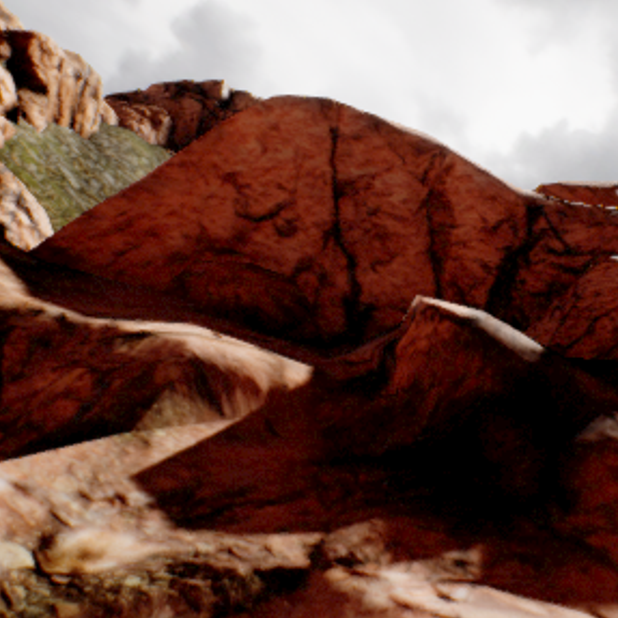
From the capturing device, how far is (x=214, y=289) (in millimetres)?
22786

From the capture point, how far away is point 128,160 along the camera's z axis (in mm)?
59171

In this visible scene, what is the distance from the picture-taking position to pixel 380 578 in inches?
328

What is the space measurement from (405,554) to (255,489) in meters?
2.72

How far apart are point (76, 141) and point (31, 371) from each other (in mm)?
45237

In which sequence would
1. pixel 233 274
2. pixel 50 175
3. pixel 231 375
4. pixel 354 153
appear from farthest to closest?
pixel 50 175, pixel 354 153, pixel 233 274, pixel 231 375

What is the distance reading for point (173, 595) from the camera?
7954 mm

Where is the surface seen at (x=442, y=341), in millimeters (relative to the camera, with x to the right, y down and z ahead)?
(2633, 569, 13244)

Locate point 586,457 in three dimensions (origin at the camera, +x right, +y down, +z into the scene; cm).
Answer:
(422, 220, 1026)

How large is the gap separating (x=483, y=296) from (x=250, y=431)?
10887 millimetres

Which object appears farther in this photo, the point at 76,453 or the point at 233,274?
the point at 233,274

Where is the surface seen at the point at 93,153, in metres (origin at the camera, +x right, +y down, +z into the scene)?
(-16.31, -12.32, 54.82)

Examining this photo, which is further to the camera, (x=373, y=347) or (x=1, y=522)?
(x=373, y=347)

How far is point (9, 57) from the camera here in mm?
50502

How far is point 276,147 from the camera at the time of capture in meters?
25.3

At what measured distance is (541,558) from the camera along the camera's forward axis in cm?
891

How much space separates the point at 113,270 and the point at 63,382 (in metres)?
11.3

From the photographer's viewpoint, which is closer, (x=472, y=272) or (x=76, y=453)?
(x=76, y=453)

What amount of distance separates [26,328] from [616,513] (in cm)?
1096

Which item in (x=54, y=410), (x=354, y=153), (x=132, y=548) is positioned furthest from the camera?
(x=354, y=153)

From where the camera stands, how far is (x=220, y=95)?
77.0 m

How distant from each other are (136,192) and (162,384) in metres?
14.2

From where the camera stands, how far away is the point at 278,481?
11.1 meters
